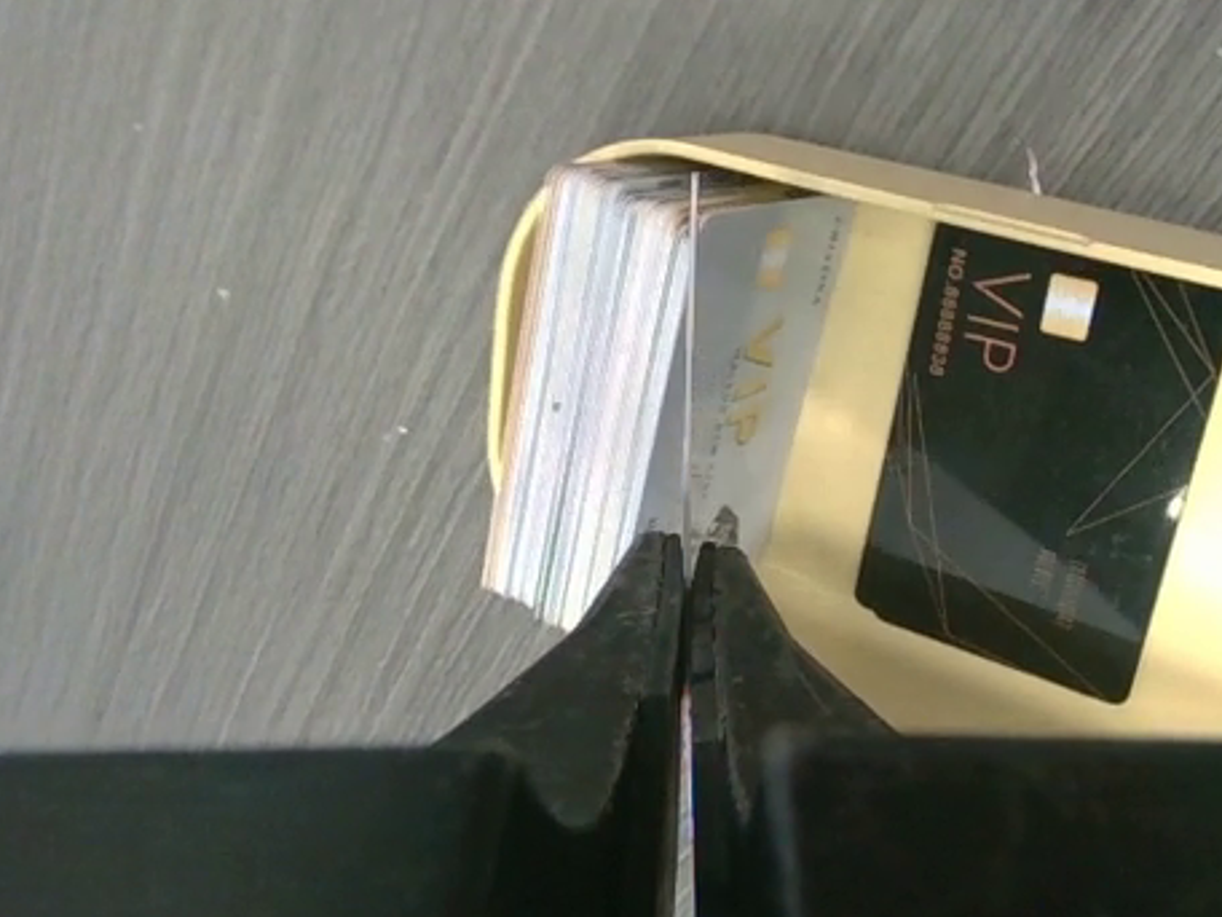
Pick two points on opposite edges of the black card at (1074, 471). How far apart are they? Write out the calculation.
Real size ≈ 5.6 cm
Opposite edges: (894, 423), (1182, 500)
Size in pixels = √((1182 − 894)² + (500 − 423)²) = 298 px
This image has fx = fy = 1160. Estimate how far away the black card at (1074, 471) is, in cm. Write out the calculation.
Depth = focal length × real size ÷ size in pixels = 1160 × 5.6 ÷ 298 = 21.8 cm
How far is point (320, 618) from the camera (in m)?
0.35
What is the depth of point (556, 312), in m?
0.20
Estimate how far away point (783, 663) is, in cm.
10.0
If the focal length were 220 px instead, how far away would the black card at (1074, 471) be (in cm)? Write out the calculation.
Depth = focal length × real size ÷ size in pixels = 220 × 5.6 ÷ 298 = 4.1 cm
